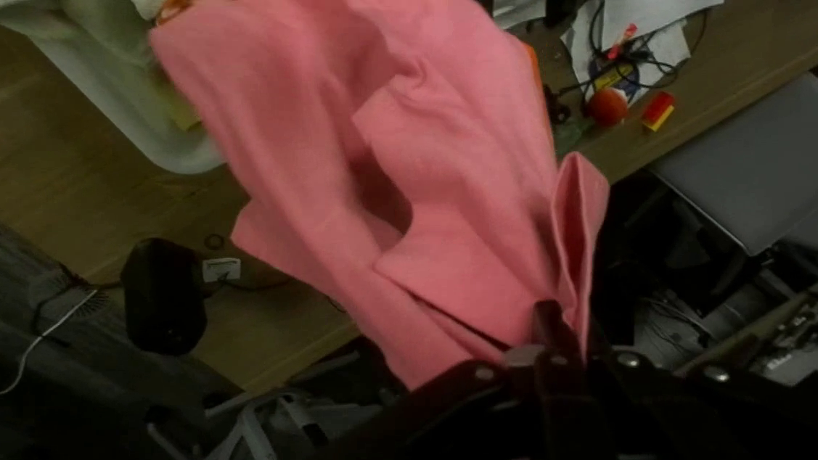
* **longest extent of the black speaker:** 0.199m
* **the black speaker observed depth:** 0.855m
